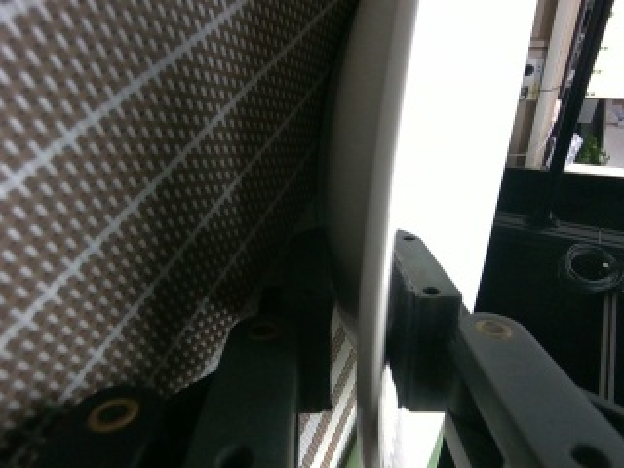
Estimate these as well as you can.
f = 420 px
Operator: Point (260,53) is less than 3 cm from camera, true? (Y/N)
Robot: N
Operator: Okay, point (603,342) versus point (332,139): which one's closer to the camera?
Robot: point (332,139)
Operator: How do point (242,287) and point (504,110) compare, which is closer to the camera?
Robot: point (242,287)
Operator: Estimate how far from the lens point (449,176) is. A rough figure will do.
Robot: 20 cm
